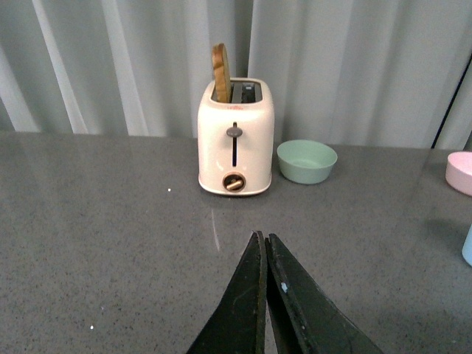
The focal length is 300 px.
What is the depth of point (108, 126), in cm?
77.3
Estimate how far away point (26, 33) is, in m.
0.641
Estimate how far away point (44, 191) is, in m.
0.549
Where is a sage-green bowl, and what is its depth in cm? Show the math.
Location: (307, 160)
Edges: (278, 162), (335, 162)
Apparent size = 335 - 278 = 57 px
Physical size ≈ 11.5 cm
Distance = focal length × physical size / apparent size = 300 × 11.5 / 57 = 60.5 cm
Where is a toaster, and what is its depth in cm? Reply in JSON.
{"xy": [236, 140], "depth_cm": 45.8}
